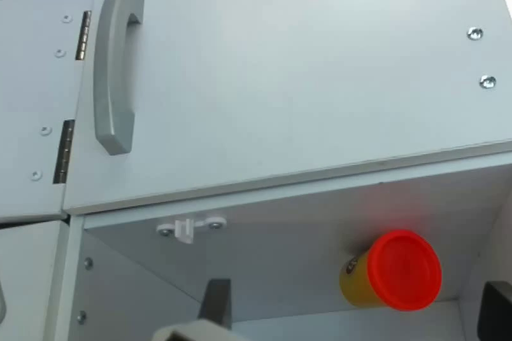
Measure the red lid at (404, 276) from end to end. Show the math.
Actual size ≈ 5.0 cm
Opposite edges: (404, 230), (404, 310)
Size in the image = 310 - 230 = 80 px
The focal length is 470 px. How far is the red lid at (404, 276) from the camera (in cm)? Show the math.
Distance from the camera = focal length * actual size / size in the image = 470 * 5.0 / 80 = 29.4 cm
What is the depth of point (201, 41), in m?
0.294
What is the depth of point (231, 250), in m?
0.317
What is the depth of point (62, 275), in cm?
26.4
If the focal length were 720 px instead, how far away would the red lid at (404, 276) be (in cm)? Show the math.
Distance from the camera = focal length * actual size / size in the image = 720 * 5.0 / 80 = 45.0 cm
